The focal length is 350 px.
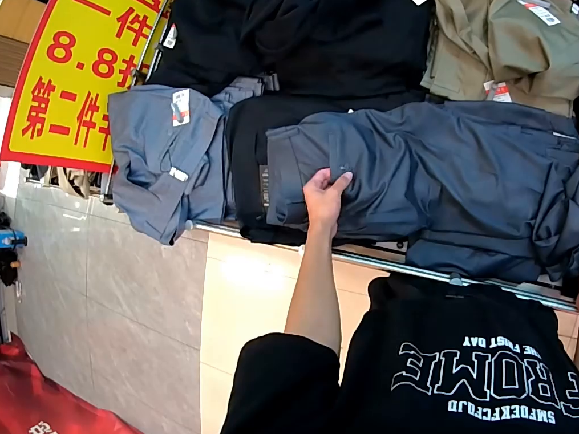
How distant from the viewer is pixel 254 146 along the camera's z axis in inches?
28.38

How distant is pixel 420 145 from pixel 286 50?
326mm

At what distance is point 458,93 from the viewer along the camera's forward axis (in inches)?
24.12

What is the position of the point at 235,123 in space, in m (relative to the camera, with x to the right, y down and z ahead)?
(-0.123, -0.207, 0.754)

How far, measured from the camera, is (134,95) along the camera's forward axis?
0.829 m

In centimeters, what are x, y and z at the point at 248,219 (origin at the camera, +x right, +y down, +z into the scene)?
(-8.6, 0.4, 74.1)

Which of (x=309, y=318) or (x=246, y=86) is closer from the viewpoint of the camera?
(x=309, y=318)

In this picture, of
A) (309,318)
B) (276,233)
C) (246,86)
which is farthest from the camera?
(246,86)

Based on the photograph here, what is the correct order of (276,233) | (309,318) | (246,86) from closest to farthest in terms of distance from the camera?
(309,318), (276,233), (246,86)

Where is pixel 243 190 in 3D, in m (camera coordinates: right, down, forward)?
(-0.098, -0.057, 0.747)

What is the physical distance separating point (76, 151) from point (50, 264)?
7.064 ft

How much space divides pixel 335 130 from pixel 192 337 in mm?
1535

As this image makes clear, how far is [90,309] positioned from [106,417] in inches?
31.44

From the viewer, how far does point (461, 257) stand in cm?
61.8

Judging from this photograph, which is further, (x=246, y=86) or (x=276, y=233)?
(x=246, y=86)

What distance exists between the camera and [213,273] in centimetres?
173.4

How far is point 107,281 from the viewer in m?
2.025

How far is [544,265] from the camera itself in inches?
21.41

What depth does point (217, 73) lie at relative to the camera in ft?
2.533

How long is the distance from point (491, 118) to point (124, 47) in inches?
37.14

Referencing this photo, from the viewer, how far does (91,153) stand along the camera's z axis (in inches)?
33.06

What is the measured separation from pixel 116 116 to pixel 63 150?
165 mm
